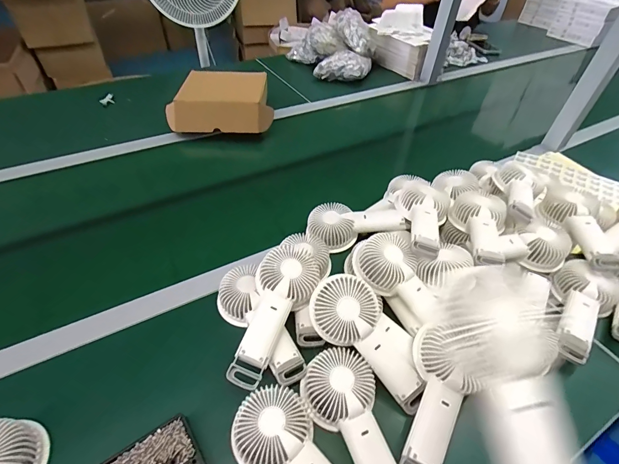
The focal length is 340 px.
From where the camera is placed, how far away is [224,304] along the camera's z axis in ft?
1.576

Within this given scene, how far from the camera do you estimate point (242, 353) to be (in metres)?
0.395

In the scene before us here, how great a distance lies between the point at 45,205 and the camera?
0.734 m

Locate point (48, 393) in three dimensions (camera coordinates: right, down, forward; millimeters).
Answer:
(-311, 193, 404)

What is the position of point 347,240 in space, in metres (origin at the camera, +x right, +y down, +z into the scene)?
(0.064, 0.014, 0.571)

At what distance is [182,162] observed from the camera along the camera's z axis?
0.836 metres

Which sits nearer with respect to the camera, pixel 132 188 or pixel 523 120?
pixel 132 188

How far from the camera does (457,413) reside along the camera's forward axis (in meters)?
0.369

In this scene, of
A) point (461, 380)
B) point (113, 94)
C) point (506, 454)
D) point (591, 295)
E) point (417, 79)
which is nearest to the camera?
point (506, 454)

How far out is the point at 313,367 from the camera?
1.346ft

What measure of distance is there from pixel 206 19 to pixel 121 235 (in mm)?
995

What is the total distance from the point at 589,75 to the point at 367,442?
832 millimetres

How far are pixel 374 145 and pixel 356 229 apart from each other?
24.30 inches

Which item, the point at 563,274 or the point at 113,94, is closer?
the point at 563,274

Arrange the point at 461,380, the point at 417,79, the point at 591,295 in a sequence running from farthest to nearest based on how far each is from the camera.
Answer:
the point at 417,79
the point at 591,295
the point at 461,380

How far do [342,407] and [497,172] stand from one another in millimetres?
516

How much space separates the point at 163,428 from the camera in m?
0.364

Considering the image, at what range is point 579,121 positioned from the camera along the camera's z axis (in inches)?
29.62

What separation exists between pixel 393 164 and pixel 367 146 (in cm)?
17.0

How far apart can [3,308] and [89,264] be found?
0.140m

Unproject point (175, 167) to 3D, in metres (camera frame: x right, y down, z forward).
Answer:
(-0.331, -0.160, 0.834)

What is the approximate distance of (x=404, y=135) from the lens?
116.7 centimetres

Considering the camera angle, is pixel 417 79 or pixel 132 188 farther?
pixel 417 79
